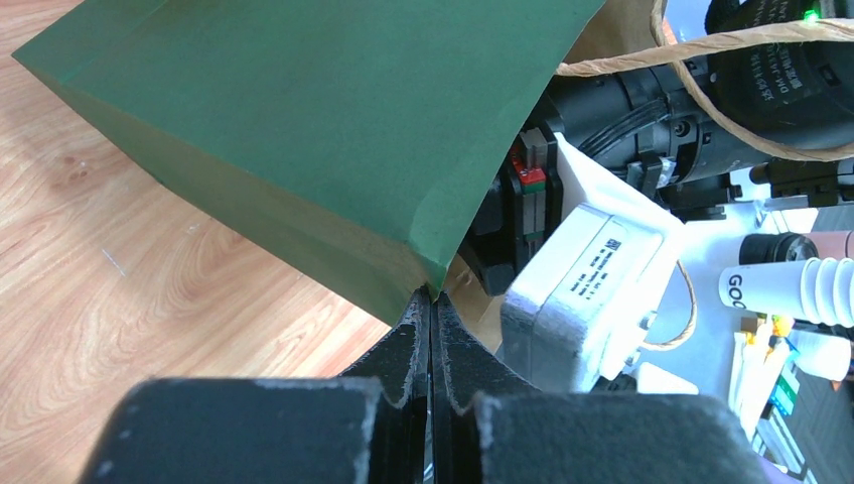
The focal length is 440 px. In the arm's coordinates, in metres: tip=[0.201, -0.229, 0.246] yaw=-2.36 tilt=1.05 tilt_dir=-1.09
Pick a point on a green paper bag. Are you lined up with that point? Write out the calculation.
Green paper bag: pixel (321, 116)
Spot straight below the gripper: (431, 297)
Offset right in the image ≈ -0.038 m
Offset up in the image ≈ 0.060 m
Image right, in the arm's axes = (cos(yaw), sin(yaw)) = (cos(-2.36), sin(-2.36)) = (-0.710, -0.704)
Image up, in the arm's axes = (-sin(yaw), cos(yaw)) = (0.704, -0.710)
Move = offset right * image right + offset up * image up = -0.038 * (-0.710, -0.704) + 0.060 * (0.704, -0.710) = (0.069, -0.016) m
Target = tip + move = (0.201, -0.229) + (0.069, -0.016) = (0.270, -0.245) m
Distance to move = sqrt(0.069^2 + (-0.016)^2) = 0.071 m
Lined up (within 0.02 m)? 0.071 >= 0.02, so no
